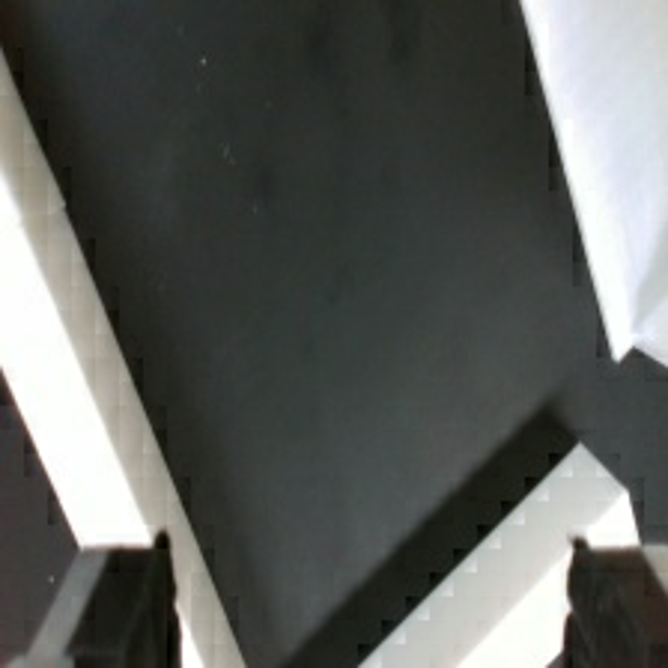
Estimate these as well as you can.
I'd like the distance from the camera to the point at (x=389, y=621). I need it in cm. 21 centimetres
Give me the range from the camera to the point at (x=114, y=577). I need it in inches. 3 inches
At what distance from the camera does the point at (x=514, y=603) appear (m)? 0.18 metres
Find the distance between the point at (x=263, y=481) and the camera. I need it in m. 0.19 metres
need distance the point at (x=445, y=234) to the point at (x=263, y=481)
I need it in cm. 9 centimetres
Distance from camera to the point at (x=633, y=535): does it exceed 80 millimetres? yes
